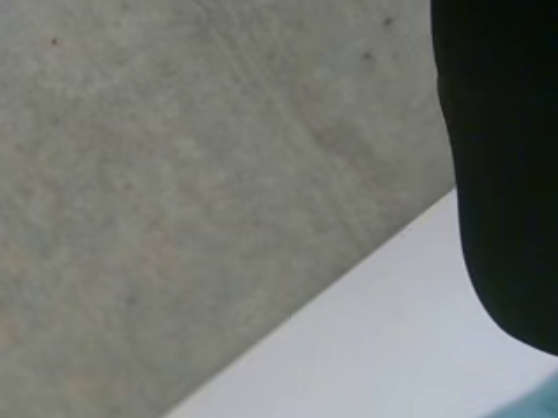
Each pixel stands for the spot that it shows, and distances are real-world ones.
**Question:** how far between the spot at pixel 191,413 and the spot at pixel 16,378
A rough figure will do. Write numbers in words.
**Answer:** Fifteen centimetres

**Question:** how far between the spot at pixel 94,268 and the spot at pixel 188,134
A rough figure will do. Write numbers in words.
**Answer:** Fourteen centimetres

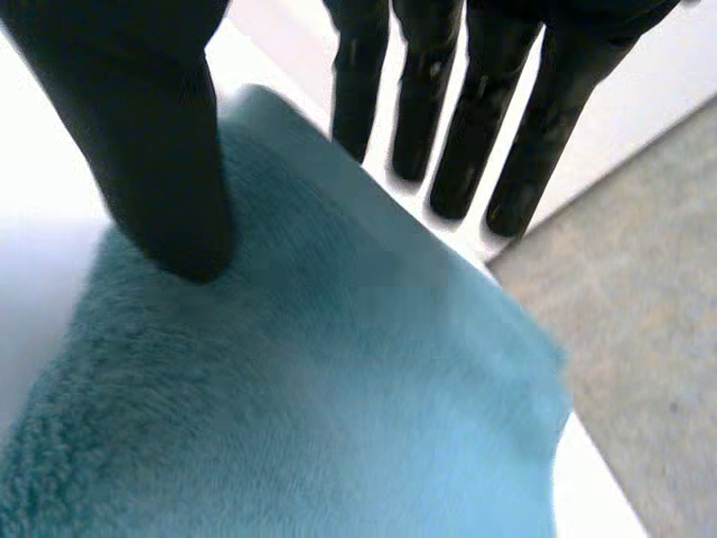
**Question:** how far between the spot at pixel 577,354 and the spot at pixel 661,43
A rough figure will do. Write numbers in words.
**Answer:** Forty-four centimetres

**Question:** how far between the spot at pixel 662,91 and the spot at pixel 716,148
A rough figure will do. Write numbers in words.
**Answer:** Eleven centimetres

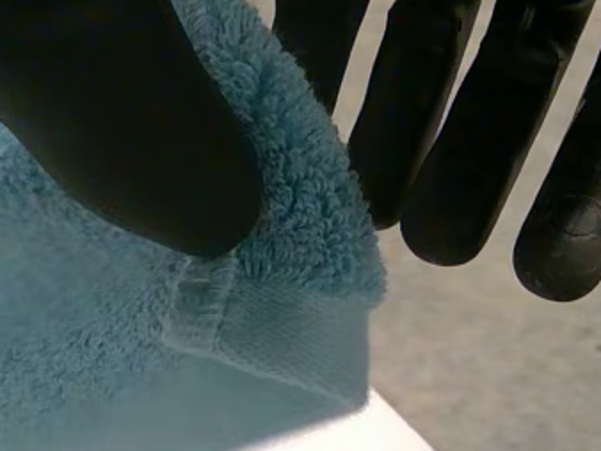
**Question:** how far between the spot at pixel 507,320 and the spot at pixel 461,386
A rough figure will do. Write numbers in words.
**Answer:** Nine centimetres

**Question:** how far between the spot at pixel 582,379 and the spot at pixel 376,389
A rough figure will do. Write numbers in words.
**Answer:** Twenty-two centimetres

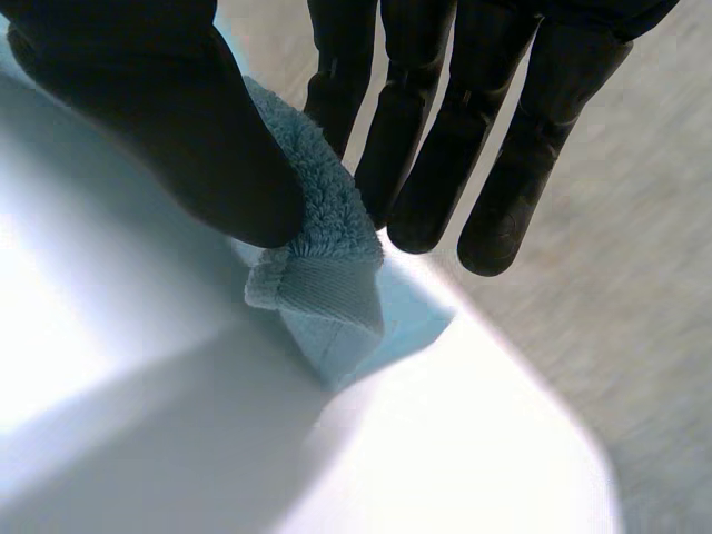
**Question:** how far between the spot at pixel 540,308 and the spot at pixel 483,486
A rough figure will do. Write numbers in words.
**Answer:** Twenty-eight centimetres

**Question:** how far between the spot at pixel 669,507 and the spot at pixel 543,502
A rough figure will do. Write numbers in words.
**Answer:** Twenty-seven centimetres

